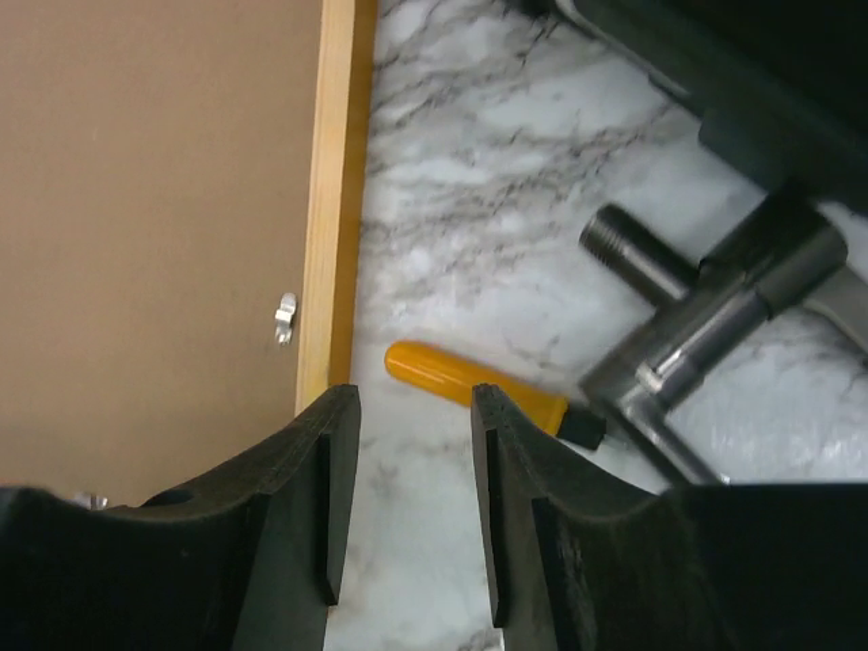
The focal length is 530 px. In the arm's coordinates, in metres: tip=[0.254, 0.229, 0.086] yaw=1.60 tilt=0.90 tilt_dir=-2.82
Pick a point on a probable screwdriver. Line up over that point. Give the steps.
Probable screwdriver: pixel (426, 366)
Going straight down, the gripper lands at: (478, 373)
Error right in the picture ~ -0.020 m
Error up in the picture ~ 0.003 m
Picture right, in the arm's axes = (cos(yaw), sin(yaw)) = (cos(1.60), sin(1.60)) = (-0.029, 1.000)
Picture up, in the arm's axes = (-sin(yaw), cos(yaw)) = (-1.000, -0.029)
Move = error right * picture right + error up * picture up = -0.020 * (-0.029, 1.000) + 0.003 * (-1.000, -0.029) = (-0.002, -0.020) m
Target = tip + move = (0.254, 0.229) + (-0.002, -0.020) = (0.252, 0.209) m
Length of the move = sqrt((-0.002)**2 + (-0.020)**2) = 0.02010 m
Lined up before the move (within 0.02 m)? 0.02010 >= 0.02, so no
